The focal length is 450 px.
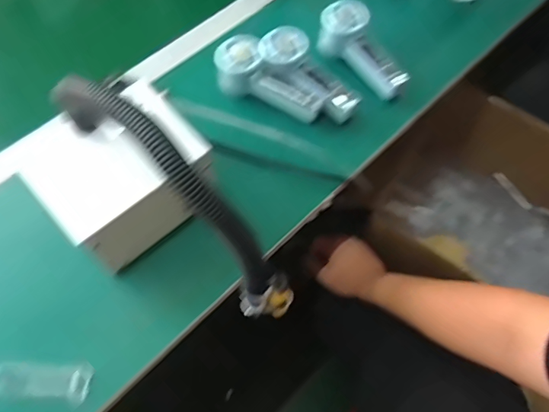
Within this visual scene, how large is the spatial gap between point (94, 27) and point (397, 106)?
740 mm

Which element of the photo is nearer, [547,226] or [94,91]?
[94,91]

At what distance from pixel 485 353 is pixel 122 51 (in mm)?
997

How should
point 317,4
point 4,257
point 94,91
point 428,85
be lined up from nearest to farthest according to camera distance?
1. point 94,91
2. point 4,257
3. point 317,4
4. point 428,85

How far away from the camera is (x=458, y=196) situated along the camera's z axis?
3.363ft

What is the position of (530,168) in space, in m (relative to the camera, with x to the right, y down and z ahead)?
(0.522, -0.076, 0.921)

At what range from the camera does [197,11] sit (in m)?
1.138

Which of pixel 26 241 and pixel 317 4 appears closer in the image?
pixel 26 241

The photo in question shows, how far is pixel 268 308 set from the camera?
0.498 m

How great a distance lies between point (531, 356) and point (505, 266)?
1.907ft

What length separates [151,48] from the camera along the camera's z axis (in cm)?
114.2

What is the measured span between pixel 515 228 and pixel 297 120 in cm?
66.0

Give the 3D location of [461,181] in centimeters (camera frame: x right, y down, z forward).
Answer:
(43.9, -5.7, 106.5)

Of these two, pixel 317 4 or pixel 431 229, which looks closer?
pixel 317 4

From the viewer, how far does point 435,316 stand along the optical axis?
0.573 m

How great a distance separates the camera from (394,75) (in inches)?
25.42

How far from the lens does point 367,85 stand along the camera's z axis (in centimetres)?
66.0

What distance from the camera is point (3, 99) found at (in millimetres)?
1505

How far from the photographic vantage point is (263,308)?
49.7 cm

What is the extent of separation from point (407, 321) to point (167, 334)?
323mm

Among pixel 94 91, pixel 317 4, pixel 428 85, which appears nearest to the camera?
pixel 94 91

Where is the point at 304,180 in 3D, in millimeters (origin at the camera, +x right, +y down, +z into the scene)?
(38, -33, 586)

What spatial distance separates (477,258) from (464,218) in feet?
0.359
